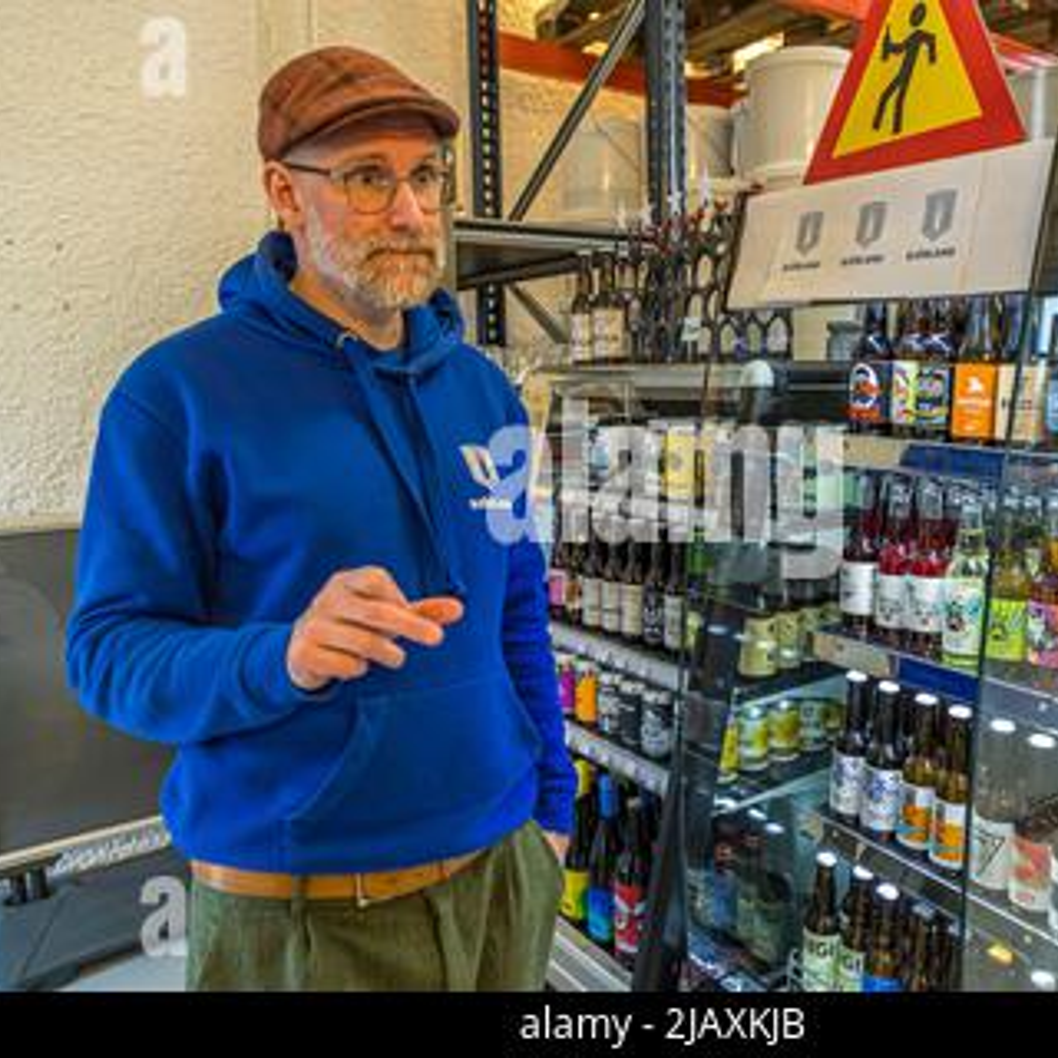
1. If I'm looking through this camera, how far away is the green trousers? Roughly is fine.
118 cm
2. How long would a straight line from the brown cap located at x=342, y=100 to the green trousers located at x=388, y=934 be? Roughly is fine.
84 cm
